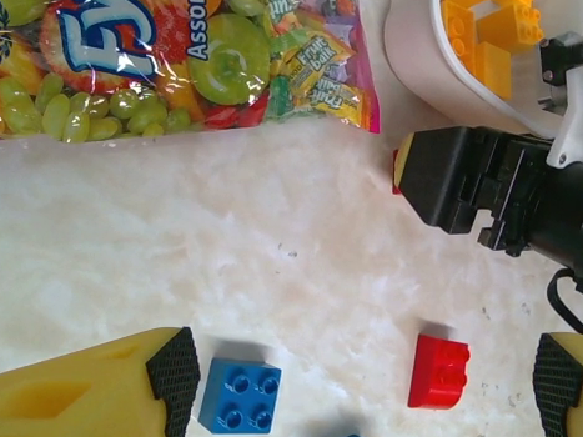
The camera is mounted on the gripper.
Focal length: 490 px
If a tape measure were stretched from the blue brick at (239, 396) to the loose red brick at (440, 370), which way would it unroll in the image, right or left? right
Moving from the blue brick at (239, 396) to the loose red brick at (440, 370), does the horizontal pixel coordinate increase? yes
